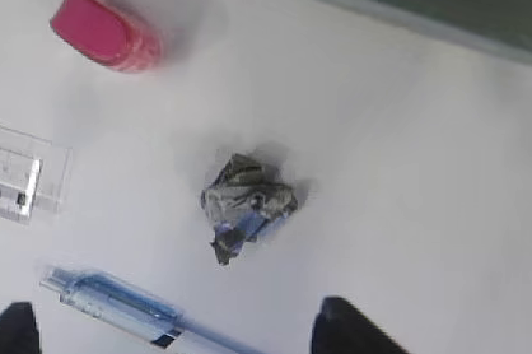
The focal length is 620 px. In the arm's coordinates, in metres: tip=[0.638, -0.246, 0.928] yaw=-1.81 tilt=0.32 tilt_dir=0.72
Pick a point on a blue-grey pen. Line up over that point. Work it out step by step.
Blue-grey pen: pixel (99, 296)
Spot straight below the gripper: (245, 182)
Error right in the image ≈ -0.061 m
Error up in the image ≈ -0.054 m
Image right, in the arm's axes = (cos(yaw), sin(yaw)) = (cos(-1.81), sin(-1.81)) = (-0.237, -0.972)
Image up, in the arm's axes = (-sin(yaw), cos(yaw)) = (0.972, -0.237)
Move = error right × image right + error up × image up = -0.061 × (-0.237, -0.972) + (-0.054) × (0.972, -0.237) = (-0.038, 0.072) m
Target = tip + move = (0.638, -0.246) + (-0.038, 0.072) = (0.600, -0.174) m
Length of the move = √((-0.038)² + 0.072²) = 0.081 m
Lined up before moving (within 0.02 m)? 0.081 ≥ 0.02, so no
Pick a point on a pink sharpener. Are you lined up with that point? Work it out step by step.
Pink sharpener: pixel (107, 35)
Spot straight below the gripper: (245, 182)
Error right in the image ≈ -0.048 m
Error up in the image ≈ 0.052 m
Image right, in the arm's axes = (cos(yaw), sin(yaw)) = (cos(-1.81), sin(-1.81)) = (-0.237, -0.972)
Image up, in the arm's axes = (-sin(yaw), cos(yaw)) = (0.972, -0.237)
Move = error right × image right + error up × image up = -0.048 × (-0.237, -0.972) + 0.052 × (0.972, -0.237) = (0.062, 0.034) m
Target = tip + move = (0.638, -0.246) + (0.062, 0.034) = (0.700, -0.212) m
Length of the move = √(0.062² + 0.034²) = 0.071 m
Lined up (within 0.02 m)? 0.071 ≥ 0.02, so no
